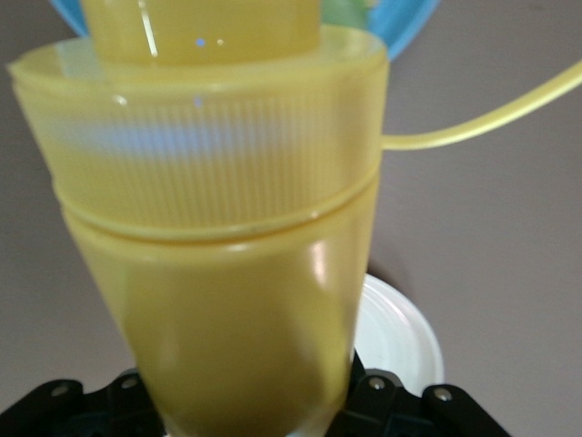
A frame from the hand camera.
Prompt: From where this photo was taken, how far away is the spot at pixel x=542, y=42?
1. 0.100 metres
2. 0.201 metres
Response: 2.

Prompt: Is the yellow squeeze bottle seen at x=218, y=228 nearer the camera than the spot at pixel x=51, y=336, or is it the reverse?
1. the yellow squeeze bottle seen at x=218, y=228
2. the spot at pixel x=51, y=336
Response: 1.

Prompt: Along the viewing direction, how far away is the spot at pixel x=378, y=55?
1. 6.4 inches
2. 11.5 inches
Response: 1.

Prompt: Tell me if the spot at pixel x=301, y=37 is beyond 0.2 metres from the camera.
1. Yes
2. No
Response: 2.

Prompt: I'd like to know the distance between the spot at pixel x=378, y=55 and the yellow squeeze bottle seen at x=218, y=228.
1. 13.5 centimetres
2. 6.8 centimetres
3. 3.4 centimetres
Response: 1.

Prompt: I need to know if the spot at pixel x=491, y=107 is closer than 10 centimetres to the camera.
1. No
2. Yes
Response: 1.

